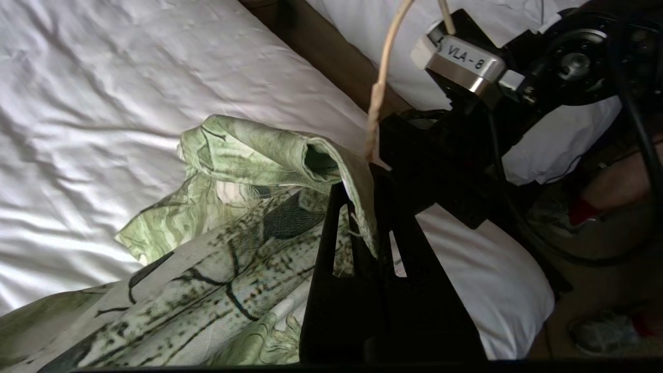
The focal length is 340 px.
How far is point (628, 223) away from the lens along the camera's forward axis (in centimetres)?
142.2

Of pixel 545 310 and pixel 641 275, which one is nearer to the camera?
pixel 545 310

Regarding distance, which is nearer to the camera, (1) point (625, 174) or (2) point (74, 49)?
(2) point (74, 49)

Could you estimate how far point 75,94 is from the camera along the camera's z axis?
1.644 feet

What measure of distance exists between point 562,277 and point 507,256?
83.3cm

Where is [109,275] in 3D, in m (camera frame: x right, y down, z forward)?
(-0.260, 0.099, 0.393)

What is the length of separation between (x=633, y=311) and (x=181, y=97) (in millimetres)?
1429

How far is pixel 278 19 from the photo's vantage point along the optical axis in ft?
4.538

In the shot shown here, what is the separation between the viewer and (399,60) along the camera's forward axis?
103.9 cm

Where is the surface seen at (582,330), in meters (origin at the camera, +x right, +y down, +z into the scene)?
(0.830, 0.459, 1.097)

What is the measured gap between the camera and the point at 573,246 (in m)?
1.318

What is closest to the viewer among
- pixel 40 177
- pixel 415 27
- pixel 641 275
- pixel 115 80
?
pixel 40 177

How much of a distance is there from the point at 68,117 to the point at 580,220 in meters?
1.538

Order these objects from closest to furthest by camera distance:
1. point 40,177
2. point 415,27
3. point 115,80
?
point 40,177, point 115,80, point 415,27

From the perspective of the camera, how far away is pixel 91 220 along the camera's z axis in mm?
418

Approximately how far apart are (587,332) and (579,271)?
0.861ft

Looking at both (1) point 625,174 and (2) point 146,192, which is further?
(1) point 625,174

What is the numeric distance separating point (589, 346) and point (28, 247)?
4.701 feet

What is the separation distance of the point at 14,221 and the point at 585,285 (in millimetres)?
1595

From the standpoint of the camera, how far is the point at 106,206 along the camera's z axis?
430mm

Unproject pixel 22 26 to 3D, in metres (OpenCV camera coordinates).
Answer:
(-0.490, -0.261, 0.536)

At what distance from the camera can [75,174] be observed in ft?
1.451

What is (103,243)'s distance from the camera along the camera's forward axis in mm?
409
